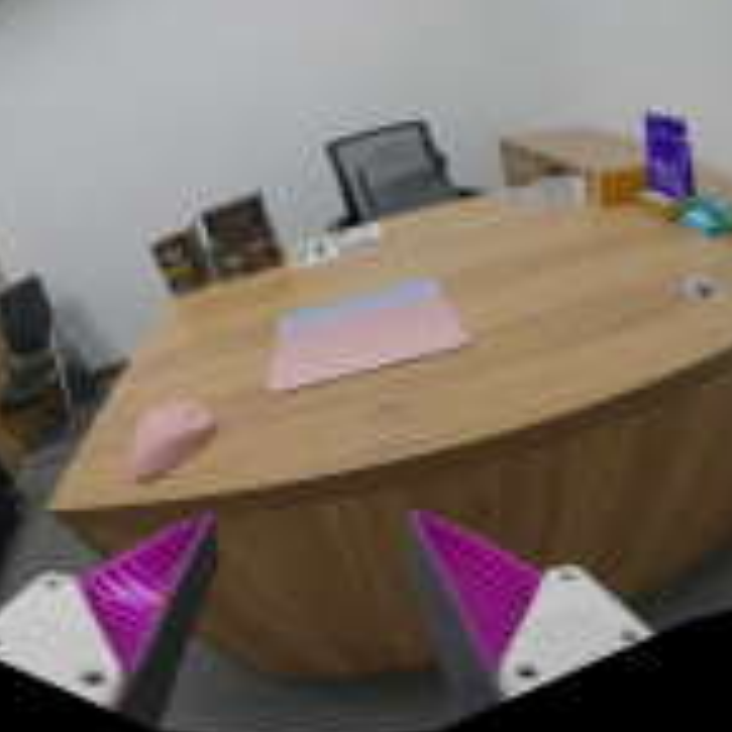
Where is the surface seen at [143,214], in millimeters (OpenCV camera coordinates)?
(-1120, -781, 1966)

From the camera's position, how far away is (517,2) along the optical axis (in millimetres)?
1517

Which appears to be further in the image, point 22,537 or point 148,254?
point 148,254

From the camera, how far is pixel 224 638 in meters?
0.70

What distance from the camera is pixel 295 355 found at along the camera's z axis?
61.0 centimetres

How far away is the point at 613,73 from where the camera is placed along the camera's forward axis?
67.16 inches

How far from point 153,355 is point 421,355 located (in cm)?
49.6

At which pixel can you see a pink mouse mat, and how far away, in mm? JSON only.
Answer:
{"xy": [371, 340], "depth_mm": 595}

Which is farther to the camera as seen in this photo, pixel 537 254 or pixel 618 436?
pixel 537 254

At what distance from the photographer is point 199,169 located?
1889 millimetres

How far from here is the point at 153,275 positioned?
2154 millimetres

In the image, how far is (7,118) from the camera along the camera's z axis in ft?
4.87

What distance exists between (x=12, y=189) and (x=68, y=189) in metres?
0.40

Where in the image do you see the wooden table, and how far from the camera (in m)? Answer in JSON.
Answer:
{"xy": [492, 366], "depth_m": 0.493}

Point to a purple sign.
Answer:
(668, 153)

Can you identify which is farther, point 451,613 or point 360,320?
point 360,320

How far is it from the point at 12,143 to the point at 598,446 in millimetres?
2748

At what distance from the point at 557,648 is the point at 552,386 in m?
0.40

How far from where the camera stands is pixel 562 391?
42.9 centimetres

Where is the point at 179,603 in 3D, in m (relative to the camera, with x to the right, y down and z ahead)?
(-0.048, 0.066, 0.100)
